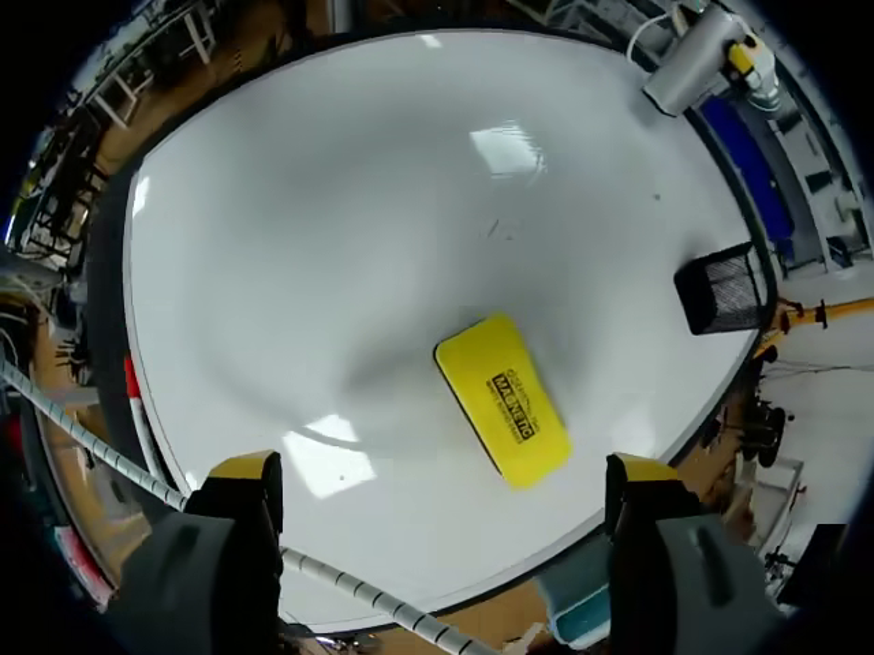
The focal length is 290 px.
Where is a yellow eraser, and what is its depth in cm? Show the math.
Pixel: (486, 365)
Edges: (470, 421), (541, 385)
Apparent size = √((541 − 470)² + (421 − 385)²) = 80 px
True size ≈ 4.8 cm
Depth = focal length × true size ÷ apparent size = 290 × 4.8 ÷ 80 = 17.4 cm
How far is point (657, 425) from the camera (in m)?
0.208
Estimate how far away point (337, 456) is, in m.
0.172
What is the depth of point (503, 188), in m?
0.204
